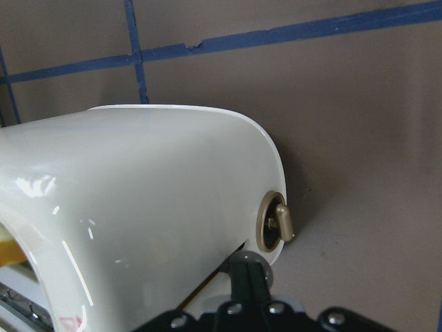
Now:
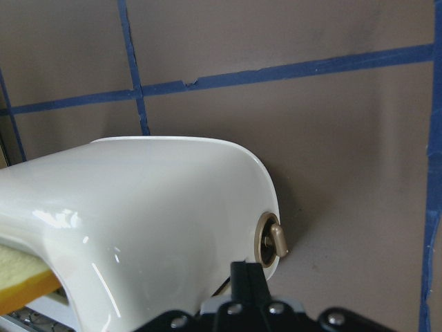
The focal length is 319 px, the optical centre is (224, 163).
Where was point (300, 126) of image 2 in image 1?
[314, 96]
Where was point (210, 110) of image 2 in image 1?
[214, 77]
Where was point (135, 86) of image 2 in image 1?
[133, 51]
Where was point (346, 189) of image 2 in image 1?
[363, 168]
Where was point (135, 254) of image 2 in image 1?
[113, 230]
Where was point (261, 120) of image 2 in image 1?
[270, 89]
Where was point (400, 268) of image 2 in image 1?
[420, 258]
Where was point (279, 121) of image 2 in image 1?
[290, 89]
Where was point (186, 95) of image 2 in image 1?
[188, 60]
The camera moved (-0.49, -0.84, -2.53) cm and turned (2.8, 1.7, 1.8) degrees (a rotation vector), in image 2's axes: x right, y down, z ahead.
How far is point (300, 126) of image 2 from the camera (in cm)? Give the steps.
Same point in image 1: (314, 96)
Lens distortion: small
Without the rotation = (314, 96) rotated by (-2.8, -1.7, -1.8) degrees = (301, 110)
Parallax in y = 110 - 126 = -16 px
Pixels from centre = 110 - 163 = -53 px
Depth = (focal length * move down - pixels from centre * move ahead) / parallax = (319 * (-0.84) - (-53) * (-2.53)) / (-16) = (-267.96 - 134.09) / (-16) = -402.05 / (-16) = 25.1 cm
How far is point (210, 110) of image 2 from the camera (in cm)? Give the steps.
Same point in image 1: (214, 77)
Lens distortion: small
Without the rotation = (214, 77) rotated by (-2.8, -1.7, -1.8) degrees = (202, 94)
Parallax in y = 94 - 110 = -16 px
Pixels from centre = 94 - 163 = -69 px
Depth = (focal length * move down - pixels from centre * move ahead) / parallax = (319 * (-0.84) - (-69) * (-2.53)) / (-16) = (-267.96 - 174.57) / (-16) = -442.53 / (-16) = 27.7 cm
